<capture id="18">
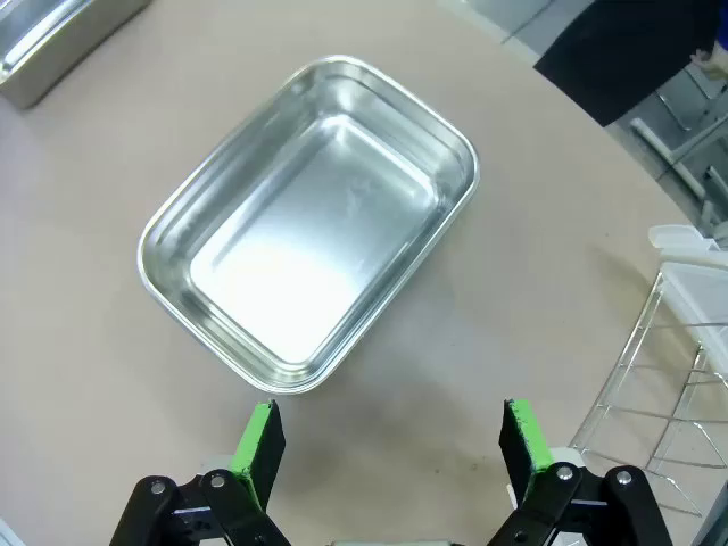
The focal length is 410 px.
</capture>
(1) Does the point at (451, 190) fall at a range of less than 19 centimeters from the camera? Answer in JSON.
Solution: {"value": false}
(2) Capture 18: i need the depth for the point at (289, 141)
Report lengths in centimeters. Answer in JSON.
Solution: {"value_cm": 26.3}
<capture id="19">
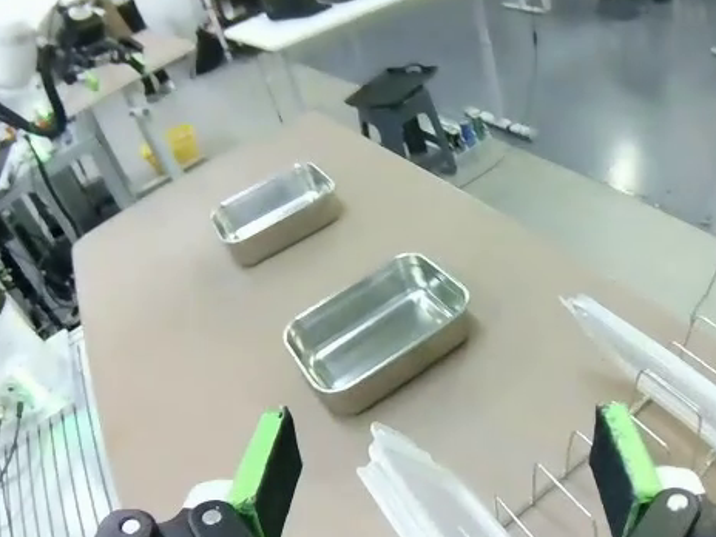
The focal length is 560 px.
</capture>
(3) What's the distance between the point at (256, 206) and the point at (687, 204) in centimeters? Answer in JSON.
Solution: {"value_cm": 177.0}
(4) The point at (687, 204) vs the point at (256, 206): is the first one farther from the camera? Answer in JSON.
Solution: {"value": true}
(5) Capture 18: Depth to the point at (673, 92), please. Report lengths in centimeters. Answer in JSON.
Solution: {"value_cm": 145.5}
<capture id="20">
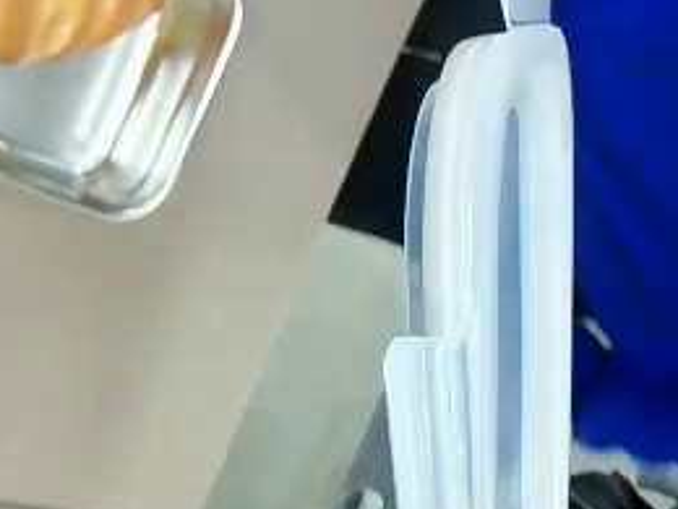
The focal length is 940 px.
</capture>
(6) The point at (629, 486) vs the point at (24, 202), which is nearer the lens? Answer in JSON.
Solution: {"value": "point at (24, 202)"}
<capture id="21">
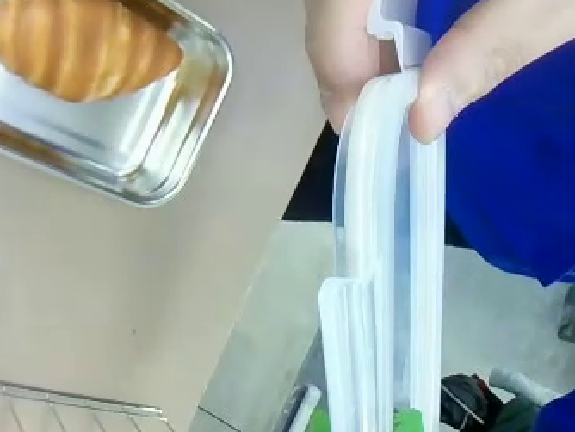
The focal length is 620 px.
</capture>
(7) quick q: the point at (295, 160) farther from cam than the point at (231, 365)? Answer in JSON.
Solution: {"value": false}
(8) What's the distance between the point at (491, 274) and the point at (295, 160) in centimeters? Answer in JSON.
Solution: {"value_cm": 219.5}
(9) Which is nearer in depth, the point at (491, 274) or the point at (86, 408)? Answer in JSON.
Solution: {"value": "point at (86, 408)"}
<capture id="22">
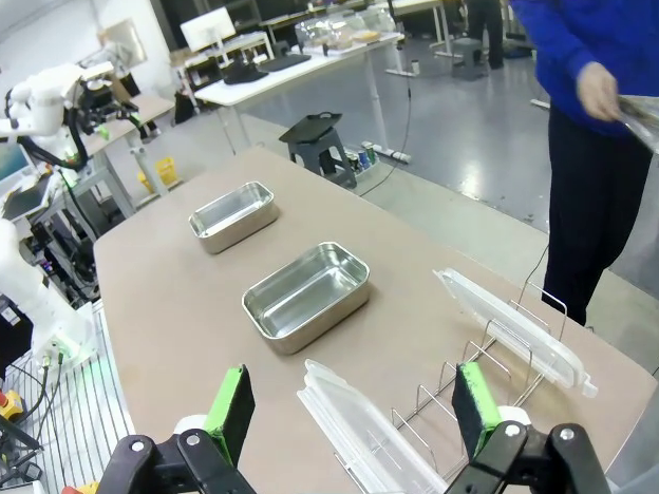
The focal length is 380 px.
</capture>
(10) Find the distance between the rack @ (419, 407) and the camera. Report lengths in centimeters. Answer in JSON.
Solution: {"value_cm": 43.9}
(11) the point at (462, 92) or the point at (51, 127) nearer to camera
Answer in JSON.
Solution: {"value": "point at (51, 127)"}
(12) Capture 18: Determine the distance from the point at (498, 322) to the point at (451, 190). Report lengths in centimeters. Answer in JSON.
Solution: {"value_cm": 9.5}
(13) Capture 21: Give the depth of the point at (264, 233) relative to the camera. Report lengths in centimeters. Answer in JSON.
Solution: {"value_cm": 54.3}
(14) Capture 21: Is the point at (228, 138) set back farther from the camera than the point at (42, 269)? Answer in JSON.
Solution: {"value": true}
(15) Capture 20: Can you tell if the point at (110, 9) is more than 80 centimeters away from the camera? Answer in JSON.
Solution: {"value": false}
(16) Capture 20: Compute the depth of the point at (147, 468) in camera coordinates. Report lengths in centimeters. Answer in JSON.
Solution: {"value_cm": 52.4}
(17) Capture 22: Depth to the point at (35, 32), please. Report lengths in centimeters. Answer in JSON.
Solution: {"value_cm": 332.1}
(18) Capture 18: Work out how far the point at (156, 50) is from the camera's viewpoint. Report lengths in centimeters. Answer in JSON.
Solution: {"value_cm": 27.9}
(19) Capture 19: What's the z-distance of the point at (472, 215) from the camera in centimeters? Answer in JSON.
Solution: {"value_cm": 75.1}
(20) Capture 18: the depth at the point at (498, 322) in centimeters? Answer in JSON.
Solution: {"value_cm": 27.0}
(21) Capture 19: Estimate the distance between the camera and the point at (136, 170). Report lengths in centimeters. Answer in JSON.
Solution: {"value_cm": 331.3}
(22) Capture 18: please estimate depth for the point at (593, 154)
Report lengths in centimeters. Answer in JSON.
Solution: {"value_cm": 30.5}
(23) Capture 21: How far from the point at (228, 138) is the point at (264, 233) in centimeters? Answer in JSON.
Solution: {"value_cm": 9.4}
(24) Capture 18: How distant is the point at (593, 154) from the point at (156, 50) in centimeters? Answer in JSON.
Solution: {"value_cm": 38.3}
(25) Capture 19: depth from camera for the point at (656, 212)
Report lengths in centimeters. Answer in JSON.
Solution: {"value_cm": 194.1}
